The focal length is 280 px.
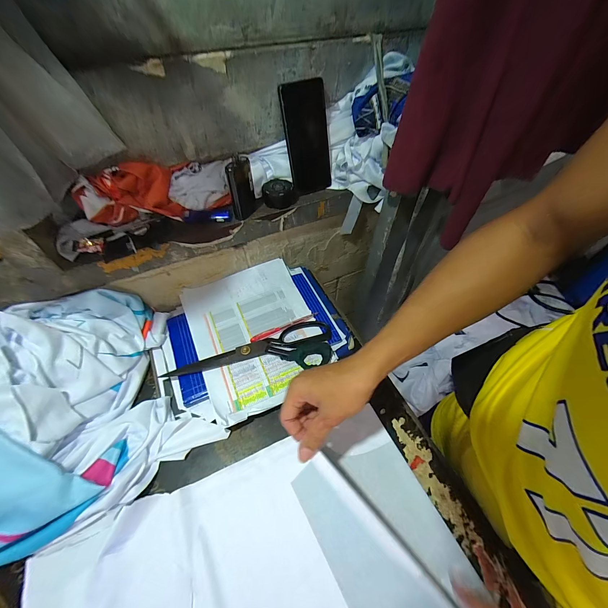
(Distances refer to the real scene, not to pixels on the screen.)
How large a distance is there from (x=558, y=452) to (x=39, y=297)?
634 mm

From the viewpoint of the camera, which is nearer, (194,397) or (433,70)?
(433,70)

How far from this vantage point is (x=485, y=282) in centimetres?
30.2

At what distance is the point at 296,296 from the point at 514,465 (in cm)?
40.4

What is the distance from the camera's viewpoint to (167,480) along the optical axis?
1.291ft

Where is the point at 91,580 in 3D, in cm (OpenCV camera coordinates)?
(-25.2, 32.8, 32.6)

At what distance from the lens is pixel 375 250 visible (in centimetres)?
63.2

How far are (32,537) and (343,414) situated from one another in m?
0.408

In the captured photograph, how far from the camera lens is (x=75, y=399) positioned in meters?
0.409

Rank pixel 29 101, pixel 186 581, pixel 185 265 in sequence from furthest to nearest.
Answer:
pixel 185 265, pixel 186 581, pixel 29 101

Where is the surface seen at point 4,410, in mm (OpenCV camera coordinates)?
(-378, 134, 347)

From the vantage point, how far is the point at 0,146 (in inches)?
11.45

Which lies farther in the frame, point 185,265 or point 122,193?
point 185,265

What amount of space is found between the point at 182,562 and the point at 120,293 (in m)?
0.392

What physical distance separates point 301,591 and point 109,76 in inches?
26.06

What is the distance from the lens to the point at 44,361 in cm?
39.7

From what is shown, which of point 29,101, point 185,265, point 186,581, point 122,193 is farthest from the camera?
point 185,265

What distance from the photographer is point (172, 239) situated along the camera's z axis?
0.452 metres

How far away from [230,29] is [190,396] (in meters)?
0.525

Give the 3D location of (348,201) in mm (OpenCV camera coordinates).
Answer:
(88, -205, 550)

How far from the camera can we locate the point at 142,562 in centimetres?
33.9

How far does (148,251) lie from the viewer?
1.436ft
